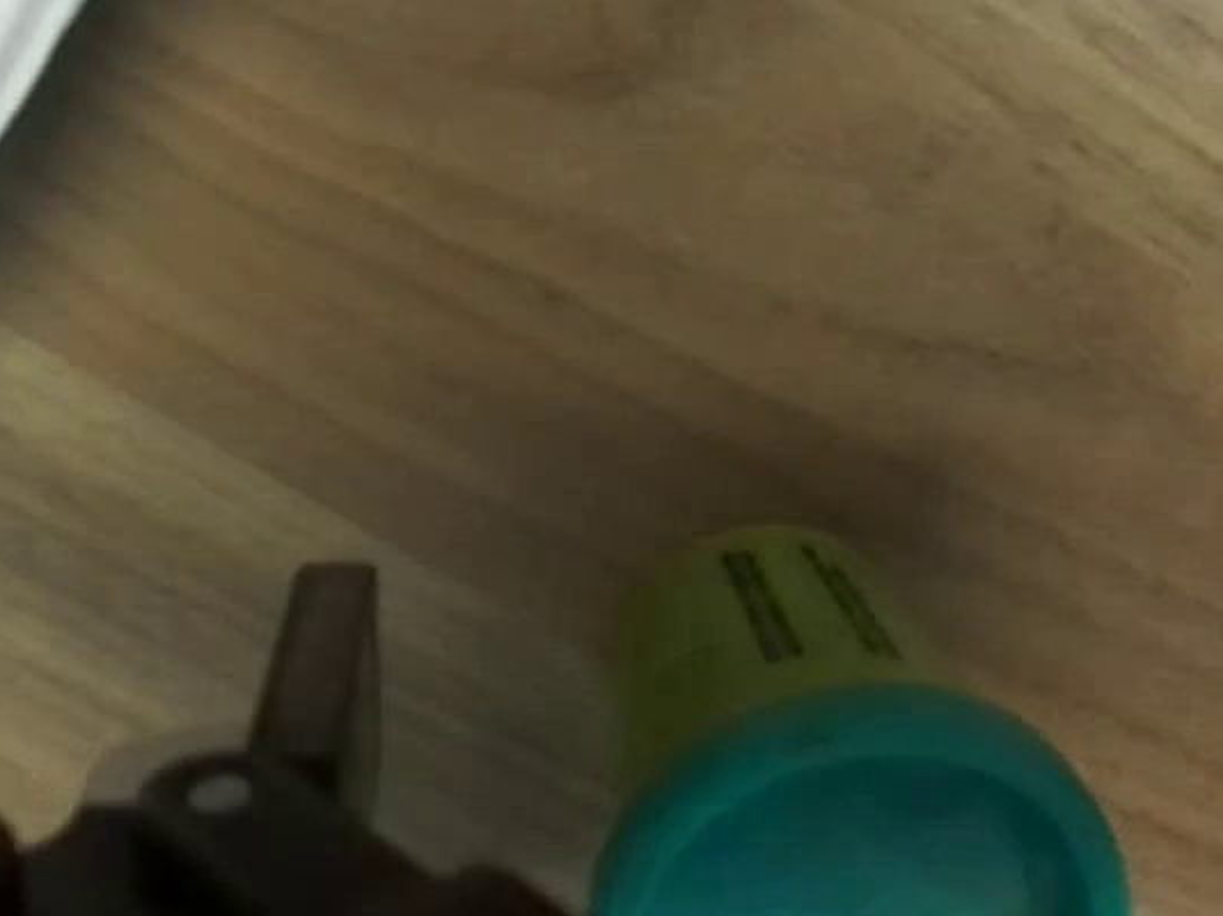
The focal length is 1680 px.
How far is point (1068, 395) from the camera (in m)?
0.195
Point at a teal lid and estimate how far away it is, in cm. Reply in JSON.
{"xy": [869, 850], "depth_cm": 15.8}
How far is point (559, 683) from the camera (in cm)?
20.6
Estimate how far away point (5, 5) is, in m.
0.154
